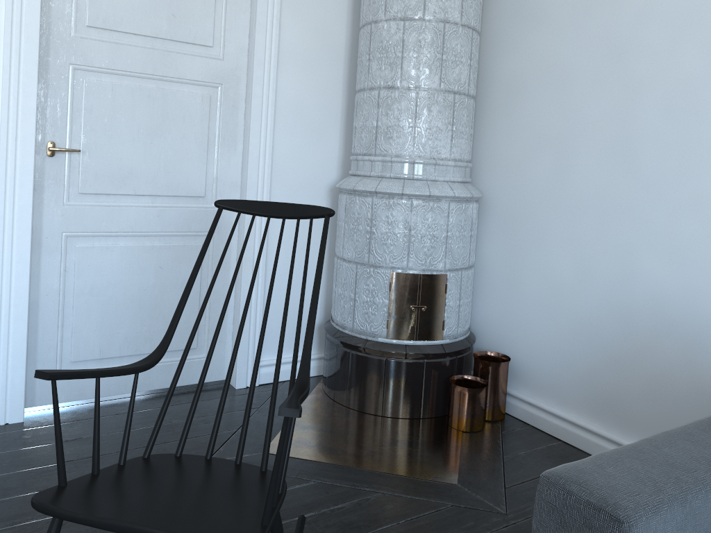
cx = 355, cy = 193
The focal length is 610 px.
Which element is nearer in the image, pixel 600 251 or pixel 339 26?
pixel 600 251

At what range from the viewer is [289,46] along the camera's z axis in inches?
121

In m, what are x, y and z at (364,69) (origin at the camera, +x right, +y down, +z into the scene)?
(0.05, -0.60, 2.95)

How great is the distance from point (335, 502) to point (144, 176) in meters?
1.61

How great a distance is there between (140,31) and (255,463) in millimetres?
1884

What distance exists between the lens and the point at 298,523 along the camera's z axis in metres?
1.77

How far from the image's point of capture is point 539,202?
111 inches

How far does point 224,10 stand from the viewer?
2938 mm

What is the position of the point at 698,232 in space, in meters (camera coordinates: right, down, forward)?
(1.24, 0.14, 2.22)

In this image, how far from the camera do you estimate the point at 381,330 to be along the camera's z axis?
9.21 ft

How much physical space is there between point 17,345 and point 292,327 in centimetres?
127

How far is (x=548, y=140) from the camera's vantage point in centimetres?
279

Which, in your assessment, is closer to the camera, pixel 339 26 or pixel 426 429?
pixel 426 429

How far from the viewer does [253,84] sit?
2956 millimetres

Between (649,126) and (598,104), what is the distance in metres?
0.26

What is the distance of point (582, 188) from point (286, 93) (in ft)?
4.87

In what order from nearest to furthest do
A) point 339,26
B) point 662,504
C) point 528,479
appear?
1. point 662,504
2. point 528,479
3. point 339,26

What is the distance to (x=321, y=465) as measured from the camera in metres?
2.30

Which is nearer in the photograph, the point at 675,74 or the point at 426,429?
the point at 675,74

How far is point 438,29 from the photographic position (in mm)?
2790

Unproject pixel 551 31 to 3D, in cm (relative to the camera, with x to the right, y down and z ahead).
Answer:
(90, -74, 280)

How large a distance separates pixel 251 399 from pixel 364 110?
1610mm

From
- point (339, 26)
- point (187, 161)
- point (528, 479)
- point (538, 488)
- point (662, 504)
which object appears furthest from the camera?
point (339, 26)
